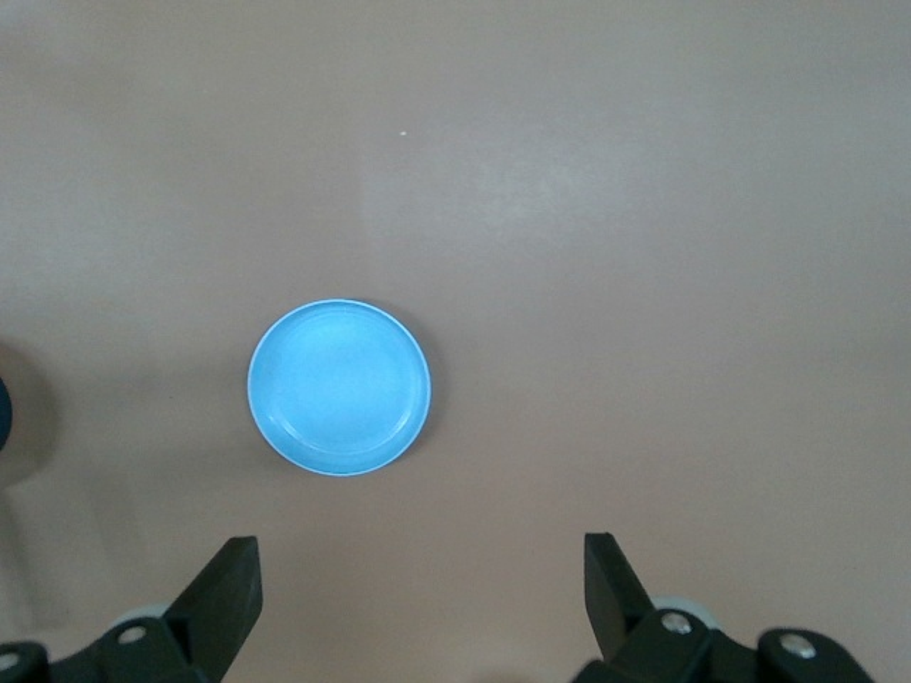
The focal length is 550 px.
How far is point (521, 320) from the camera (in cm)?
61.7
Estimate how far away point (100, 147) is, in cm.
56.9
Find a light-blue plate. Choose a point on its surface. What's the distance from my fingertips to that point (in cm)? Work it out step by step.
Where the fingertips would meet: pixel (422, 544), depth ~ 16.4 cm
Light-blue plate: pixel (339, 376), depth ~ 61.0 cm
Forward = object depth - fingertip depth = 61.0 - 16.4 = 44.6 cm
Right of the fingertips ~ -12.1 cm
Down from the fingertips ~ -2.4 cm
Straight-line distance = sqrt(forward**2 + right**2 + down**2) = sqrt(44.6**2 + (-12.1)**2 + (-2.4)**2) = 46.3 cm
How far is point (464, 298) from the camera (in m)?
0.61
